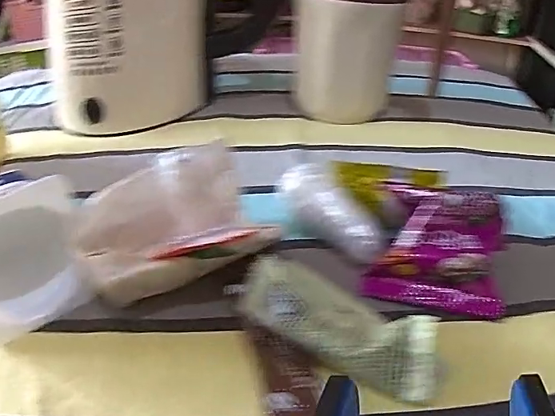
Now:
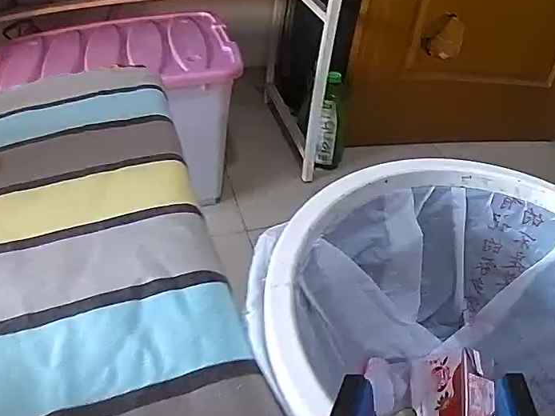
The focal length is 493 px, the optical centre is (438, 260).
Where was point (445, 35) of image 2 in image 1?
out of view
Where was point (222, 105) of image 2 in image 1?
hidden
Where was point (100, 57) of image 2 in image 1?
hidden
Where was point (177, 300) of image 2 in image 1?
out of view
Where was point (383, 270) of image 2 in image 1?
out of view
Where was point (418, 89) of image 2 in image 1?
out of view
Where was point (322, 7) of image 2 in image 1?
out of view
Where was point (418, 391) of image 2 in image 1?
out of view
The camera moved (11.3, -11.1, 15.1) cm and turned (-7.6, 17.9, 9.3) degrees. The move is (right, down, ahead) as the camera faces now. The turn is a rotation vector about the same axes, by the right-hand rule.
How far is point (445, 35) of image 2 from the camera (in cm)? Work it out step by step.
Same point in image 1: out of view, so can't triangulate
Depth ≈ 114.6 cm
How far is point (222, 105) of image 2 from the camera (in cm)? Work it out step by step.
Same point in image 1: hidden, so can't triangulate
Depth ≈ 79.2 cm
